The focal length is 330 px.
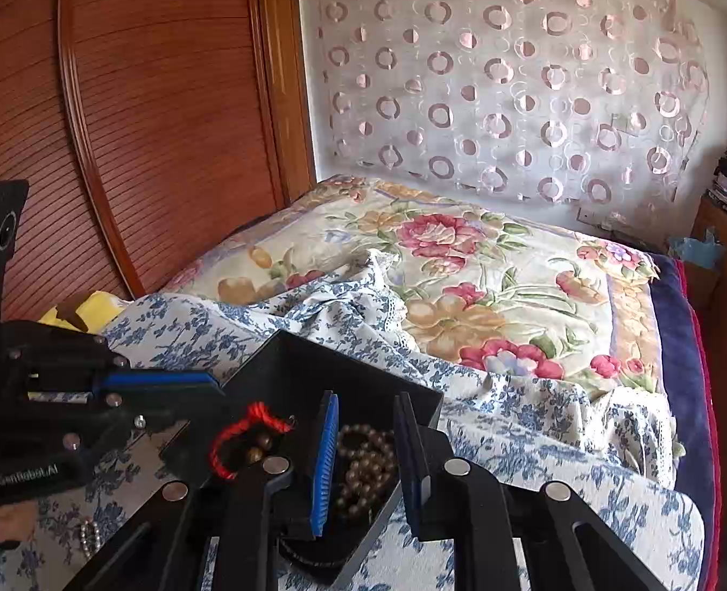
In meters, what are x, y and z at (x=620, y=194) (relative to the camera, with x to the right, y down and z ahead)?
(1.385, -0.585, 1.341)

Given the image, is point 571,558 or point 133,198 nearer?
point 571,558

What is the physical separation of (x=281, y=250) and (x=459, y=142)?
1319 mm

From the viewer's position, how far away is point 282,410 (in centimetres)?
23.3

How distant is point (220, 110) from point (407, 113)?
1.187 m

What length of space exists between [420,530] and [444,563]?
136 mm

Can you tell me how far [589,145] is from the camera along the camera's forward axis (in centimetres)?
131.2

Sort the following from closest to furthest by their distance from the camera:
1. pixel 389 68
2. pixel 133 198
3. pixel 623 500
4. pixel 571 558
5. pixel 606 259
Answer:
pixel 571 558 → pixel 623 500 → pixel 133 198 → pixel 606 259 → pixel 389 68

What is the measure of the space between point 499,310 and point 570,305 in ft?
0.687

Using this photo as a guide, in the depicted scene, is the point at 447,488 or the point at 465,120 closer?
the point at 447,488

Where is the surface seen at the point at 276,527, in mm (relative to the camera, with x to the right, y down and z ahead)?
(-20, 52, 60)

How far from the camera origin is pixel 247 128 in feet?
3.411

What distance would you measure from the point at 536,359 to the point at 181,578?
2.216 feet

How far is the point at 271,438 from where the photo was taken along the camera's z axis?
212 mm

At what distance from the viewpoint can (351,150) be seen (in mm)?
2056

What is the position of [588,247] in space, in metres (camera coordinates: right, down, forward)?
(0.758, -0.176, 0.926)

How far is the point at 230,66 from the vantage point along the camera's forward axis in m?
0.863

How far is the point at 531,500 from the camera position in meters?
0.064

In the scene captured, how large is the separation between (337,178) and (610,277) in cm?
110.3

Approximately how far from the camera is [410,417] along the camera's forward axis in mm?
100

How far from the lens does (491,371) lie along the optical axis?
1.885 ft

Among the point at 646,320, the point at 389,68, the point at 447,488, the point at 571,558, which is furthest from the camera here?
the point at 389,68

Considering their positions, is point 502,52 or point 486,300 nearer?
point 486,300
